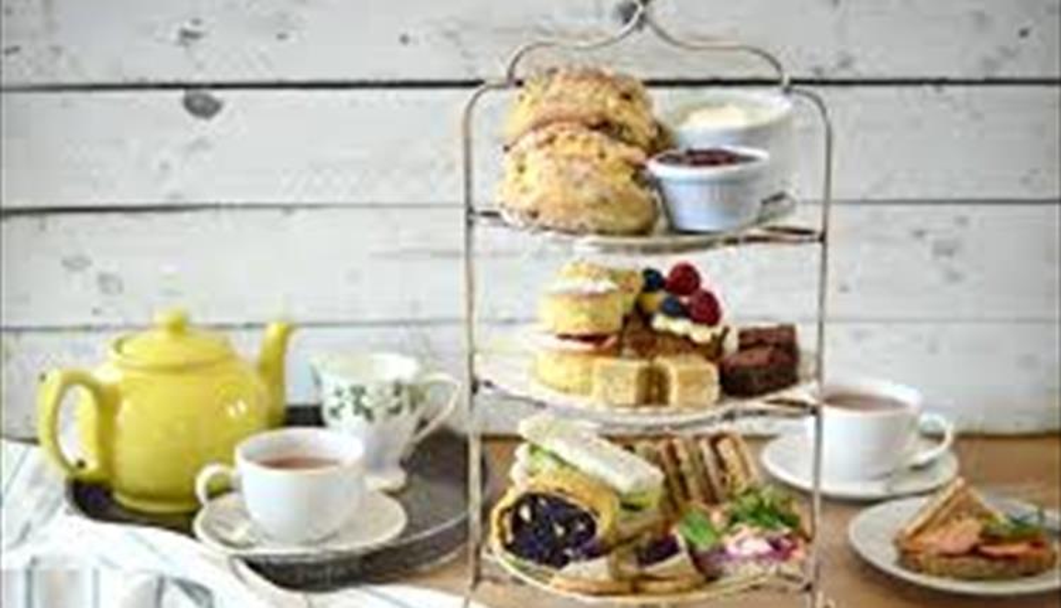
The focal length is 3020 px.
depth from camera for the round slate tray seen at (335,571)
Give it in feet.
roughly 7.3 ft
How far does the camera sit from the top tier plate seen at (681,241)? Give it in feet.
roughly 6.5 ft
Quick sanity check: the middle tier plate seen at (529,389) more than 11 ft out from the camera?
no
